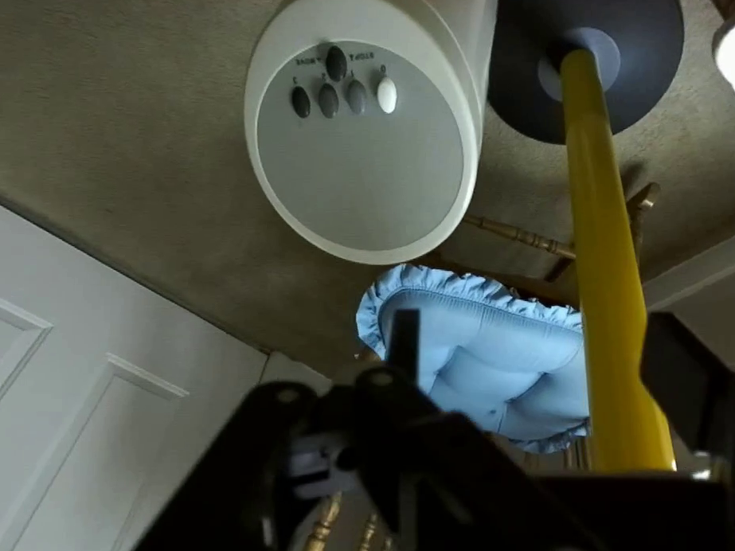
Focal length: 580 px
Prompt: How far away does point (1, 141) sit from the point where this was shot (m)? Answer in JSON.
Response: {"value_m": 1.395}

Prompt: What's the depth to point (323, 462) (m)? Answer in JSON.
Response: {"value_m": 0.115}

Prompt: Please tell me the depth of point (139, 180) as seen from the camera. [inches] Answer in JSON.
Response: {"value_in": 55.2}

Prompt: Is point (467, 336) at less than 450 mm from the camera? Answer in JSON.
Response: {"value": false}

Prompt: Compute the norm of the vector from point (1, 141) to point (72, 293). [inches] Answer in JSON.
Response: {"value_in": 14.7}

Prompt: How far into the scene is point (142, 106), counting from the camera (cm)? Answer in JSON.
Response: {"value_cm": 126.2}

